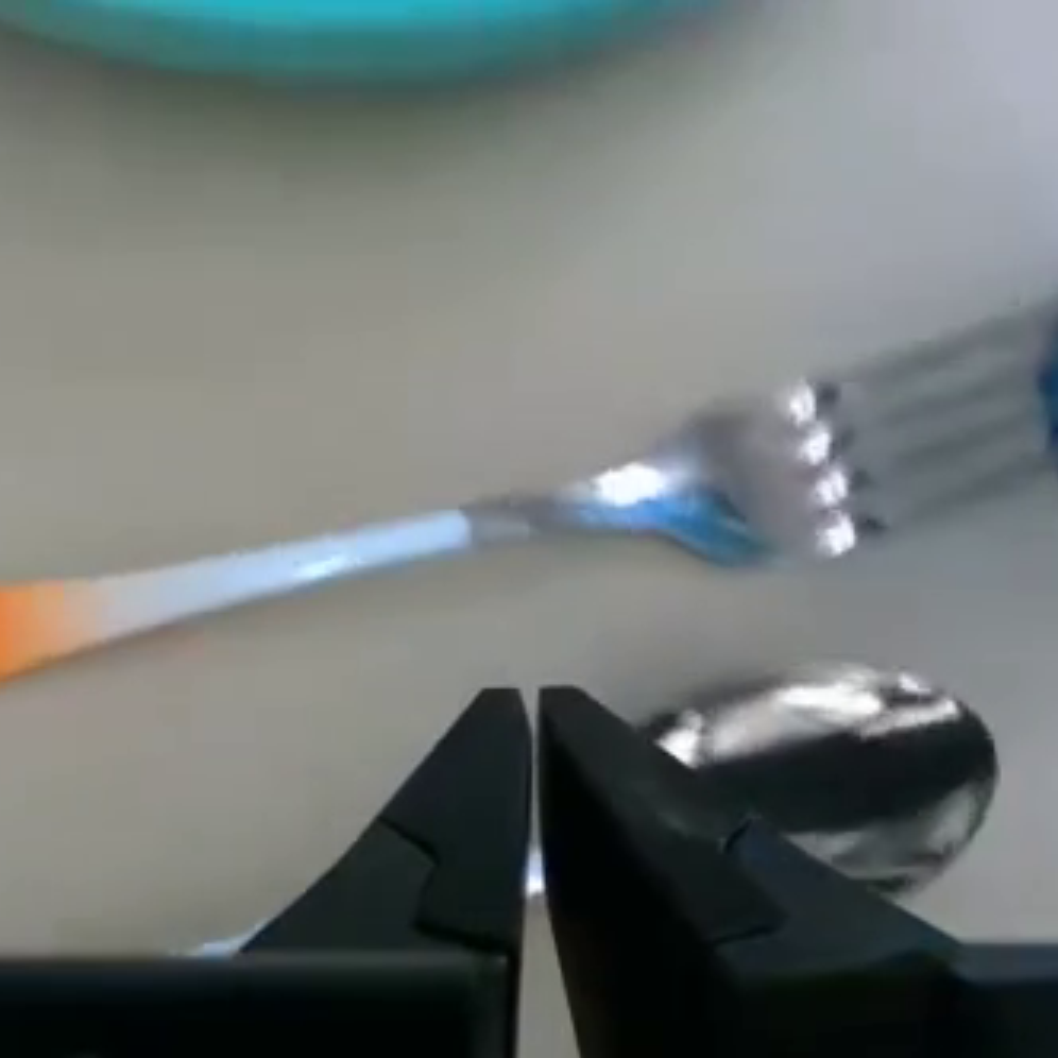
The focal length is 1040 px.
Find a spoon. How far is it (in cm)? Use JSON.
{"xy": [839, 760], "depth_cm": 13.8}
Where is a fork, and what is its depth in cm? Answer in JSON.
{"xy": [368, 552], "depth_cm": 15.0}
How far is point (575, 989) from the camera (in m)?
0.09
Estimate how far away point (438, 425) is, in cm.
15.6
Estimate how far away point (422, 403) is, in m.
0.16
